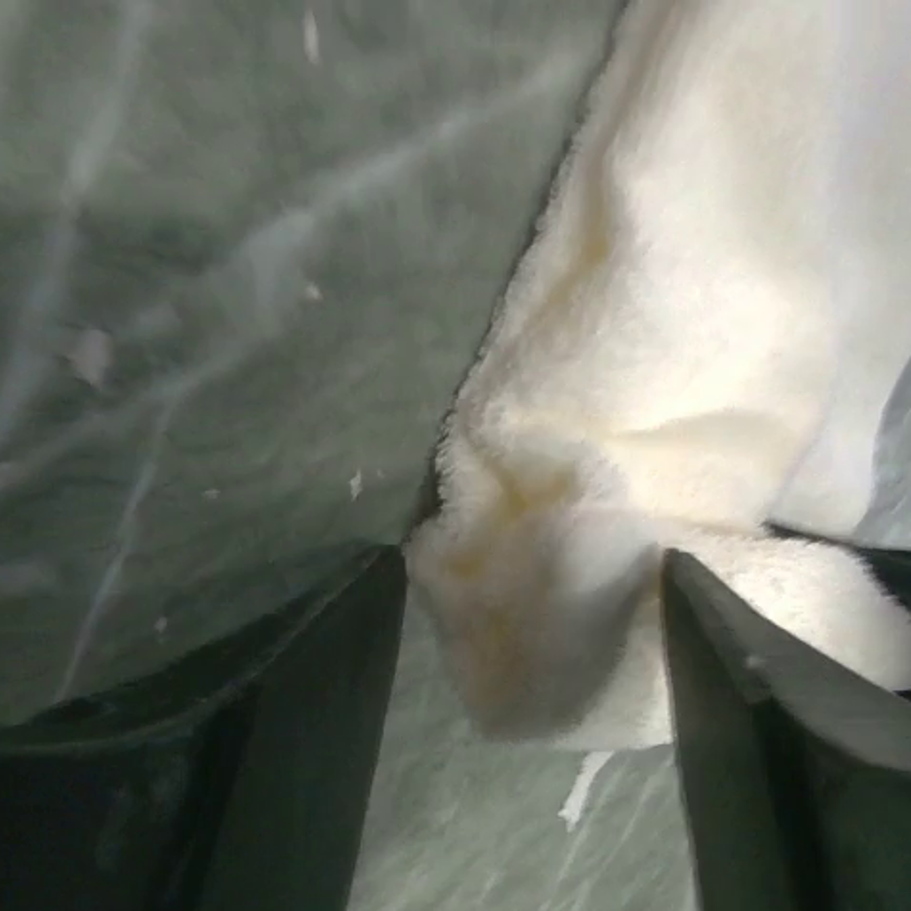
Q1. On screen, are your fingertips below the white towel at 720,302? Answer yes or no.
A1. yes

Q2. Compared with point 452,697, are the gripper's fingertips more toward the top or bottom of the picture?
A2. top

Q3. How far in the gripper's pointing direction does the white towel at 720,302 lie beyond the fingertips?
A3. about 4.3 centimeters

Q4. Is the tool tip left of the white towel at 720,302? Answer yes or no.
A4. yes

